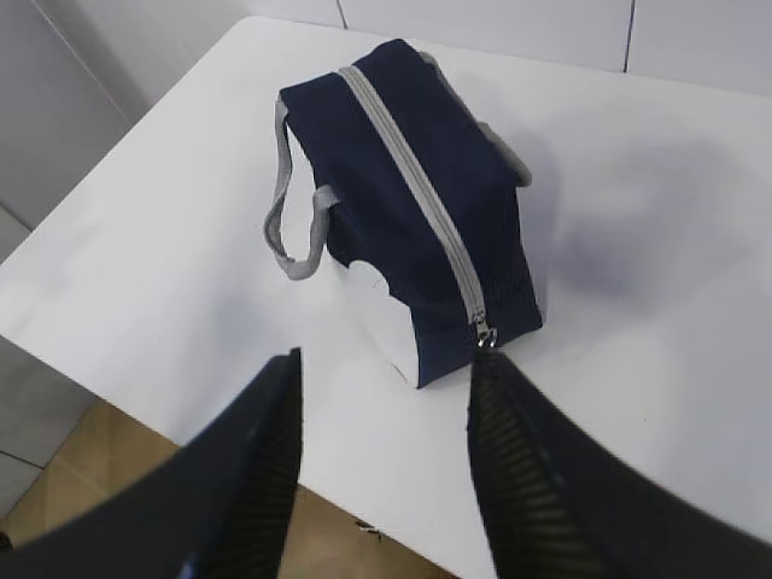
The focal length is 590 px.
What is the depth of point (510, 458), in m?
0.091
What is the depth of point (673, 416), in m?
0.479
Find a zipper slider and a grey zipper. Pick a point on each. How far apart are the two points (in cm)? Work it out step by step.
Zipper slider: at (486, 334), depth ≈ 46.6 cm
Grey zipper: at (425, 193), depth ≈ 39.8 cm
Offset across the image ≈ 11.5 cm
Depth offset = 46.6 - 39.8 = 6.8 cm
Total distance = √(offset across the image² + depth offset²) = √(11.5² + 6.8²) = 13.4 cm
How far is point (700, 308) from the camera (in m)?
0.526
